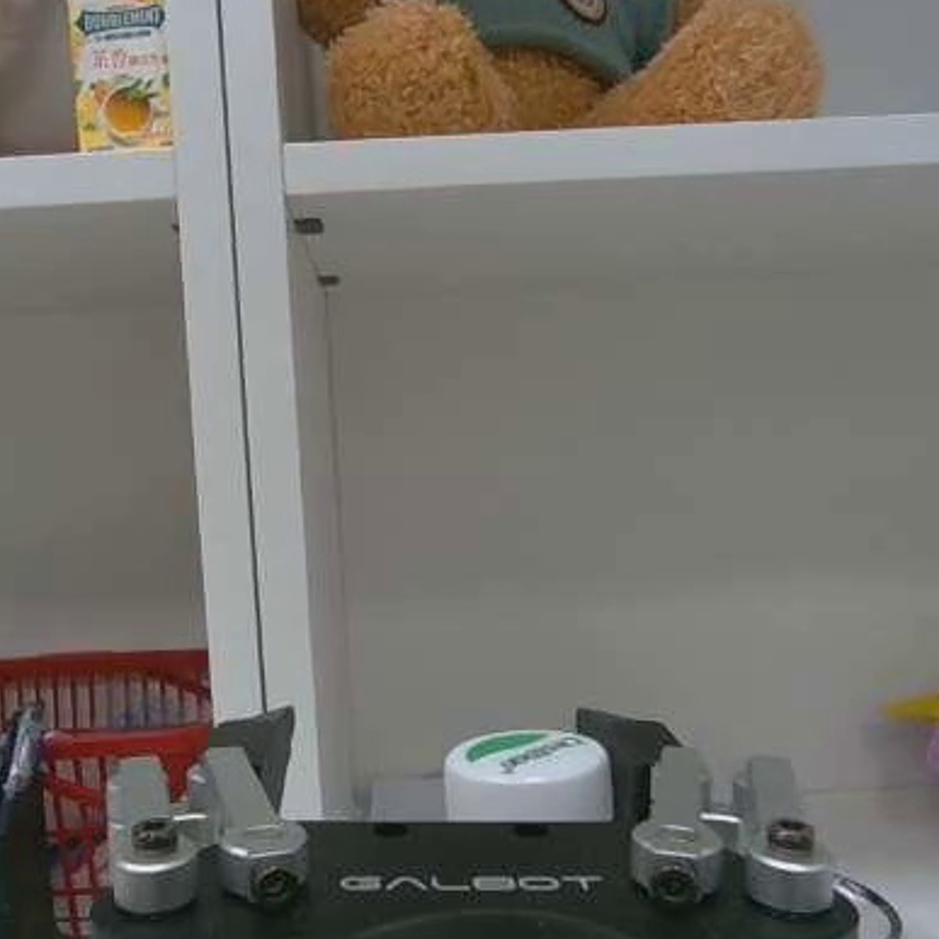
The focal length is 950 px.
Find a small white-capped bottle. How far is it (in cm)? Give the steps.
Position in the image: (530, 775)
Edge pixels: (445, 776), (610, 776)
Span in the image = 610 - 445 = 165 px
True span ≈ 3.0 cm
Distance from the camera = focal length × true span / span in the image = 950 × 3.0 / 165 = 17.3 cm
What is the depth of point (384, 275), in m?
0.507
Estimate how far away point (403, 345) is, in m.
0.569
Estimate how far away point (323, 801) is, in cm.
35.6
